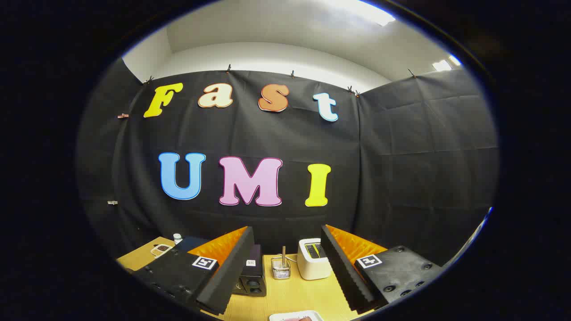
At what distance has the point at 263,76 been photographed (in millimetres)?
860

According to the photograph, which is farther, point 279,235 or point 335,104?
point 335,104

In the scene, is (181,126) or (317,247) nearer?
(317,247)

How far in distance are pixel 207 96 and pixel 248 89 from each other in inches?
11.28

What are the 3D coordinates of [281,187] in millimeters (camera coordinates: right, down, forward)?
(-44, 142, 849)

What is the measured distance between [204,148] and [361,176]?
1.09 m

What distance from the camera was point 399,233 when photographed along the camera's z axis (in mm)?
639

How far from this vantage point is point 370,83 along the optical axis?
3.955 feet

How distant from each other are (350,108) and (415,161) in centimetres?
69.9

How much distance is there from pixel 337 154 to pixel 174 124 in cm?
112.8

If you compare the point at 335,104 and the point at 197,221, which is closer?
the point at 197,221

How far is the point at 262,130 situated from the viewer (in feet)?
2.76

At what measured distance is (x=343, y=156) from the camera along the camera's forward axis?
3.217 feet

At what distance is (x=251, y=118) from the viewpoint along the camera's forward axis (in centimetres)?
82.8

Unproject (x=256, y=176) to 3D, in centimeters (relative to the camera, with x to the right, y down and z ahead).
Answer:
(-18.4, 6.5, 81.6)

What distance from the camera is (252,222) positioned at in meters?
0.78

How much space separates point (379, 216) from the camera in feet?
2.68
